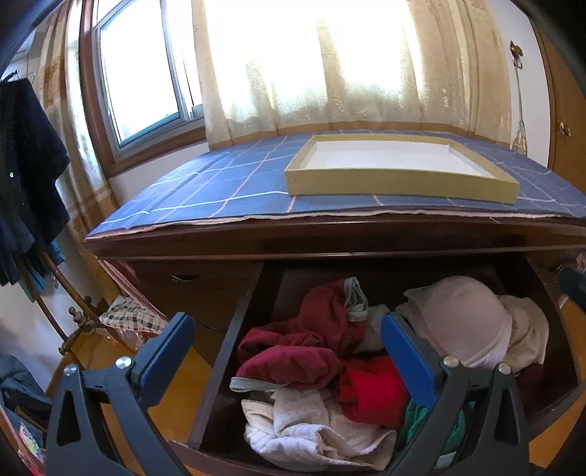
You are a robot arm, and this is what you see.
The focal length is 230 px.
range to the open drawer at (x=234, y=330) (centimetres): 20.2
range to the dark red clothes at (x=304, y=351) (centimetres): 15.3
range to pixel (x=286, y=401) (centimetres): 15.5
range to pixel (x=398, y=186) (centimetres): 21.0
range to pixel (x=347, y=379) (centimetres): 17.0
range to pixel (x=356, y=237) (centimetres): 21.3
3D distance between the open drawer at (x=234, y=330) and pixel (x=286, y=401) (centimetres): 8.4
